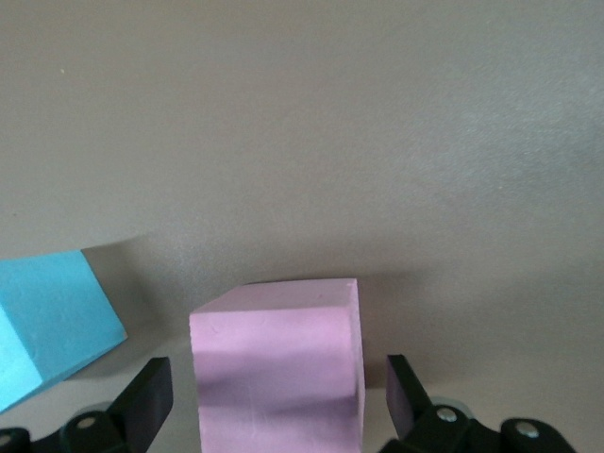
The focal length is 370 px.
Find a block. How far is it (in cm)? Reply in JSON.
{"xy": [59, 323], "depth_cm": 18.2}
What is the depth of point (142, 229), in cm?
20.9
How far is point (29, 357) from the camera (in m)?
0.162
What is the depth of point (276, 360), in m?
0.127
